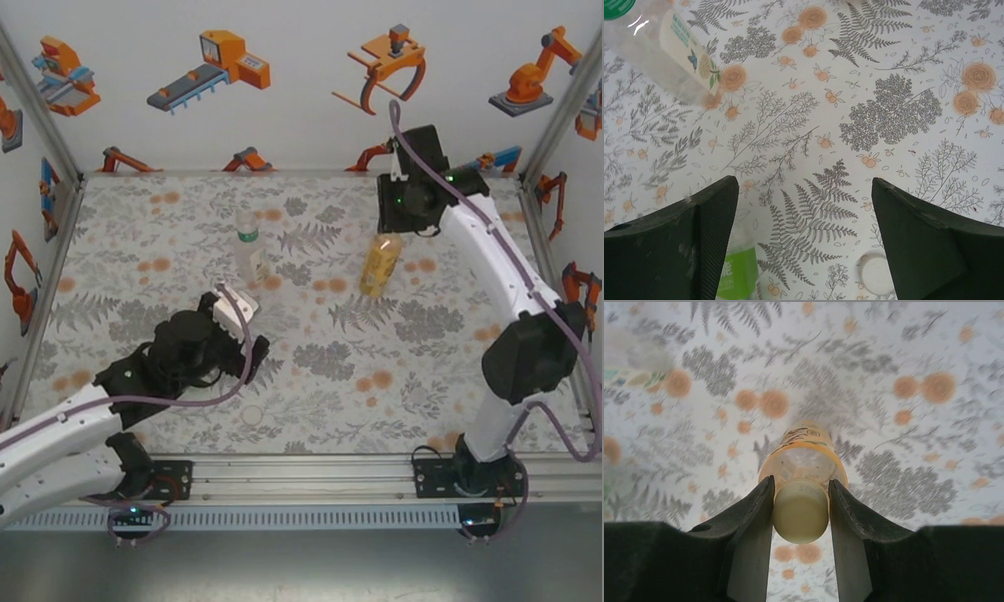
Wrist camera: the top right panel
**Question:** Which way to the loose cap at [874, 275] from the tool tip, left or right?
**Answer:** Right

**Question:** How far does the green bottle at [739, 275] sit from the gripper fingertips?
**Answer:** 143 millimetres

